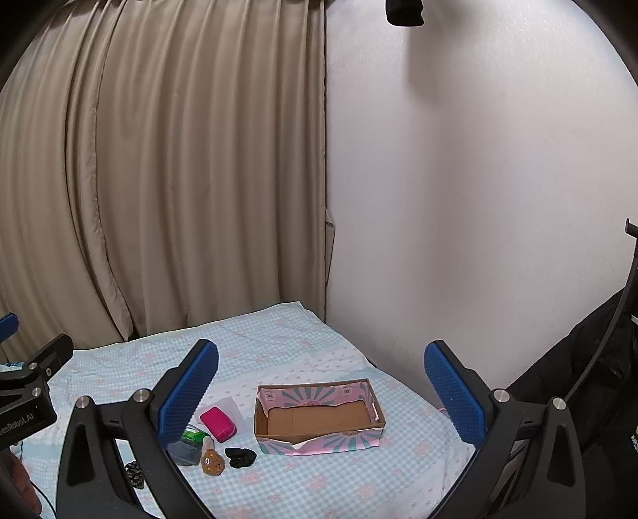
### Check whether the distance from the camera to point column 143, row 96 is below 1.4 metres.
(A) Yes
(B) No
A

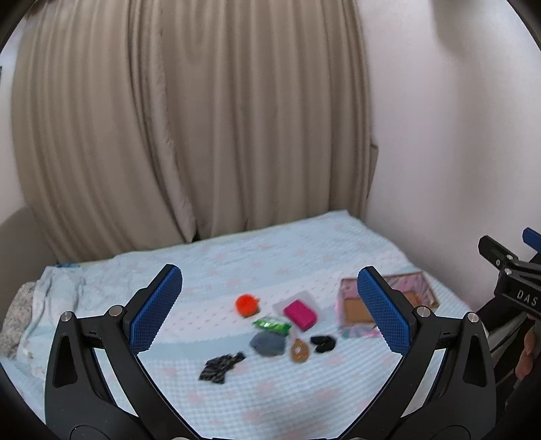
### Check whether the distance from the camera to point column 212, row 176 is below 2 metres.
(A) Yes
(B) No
A

